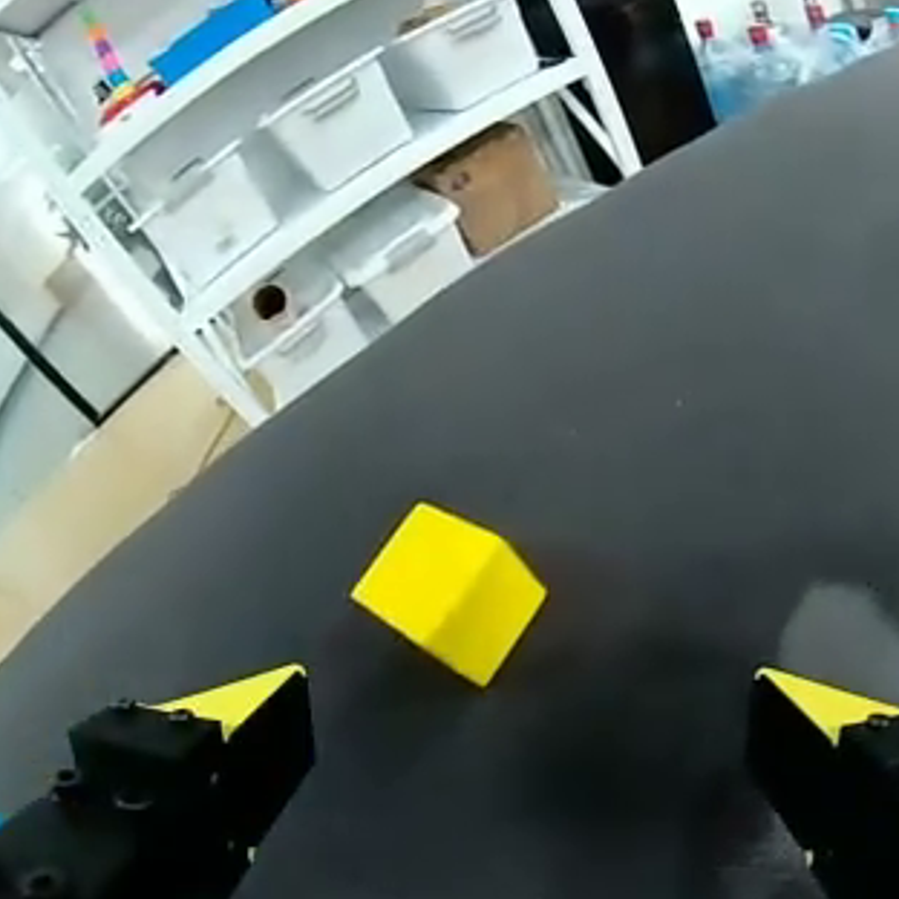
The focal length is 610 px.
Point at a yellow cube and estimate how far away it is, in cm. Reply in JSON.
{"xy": [448, 589], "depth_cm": 13.4}
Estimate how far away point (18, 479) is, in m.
2.60
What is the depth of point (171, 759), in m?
0.06
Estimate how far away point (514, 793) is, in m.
0.12
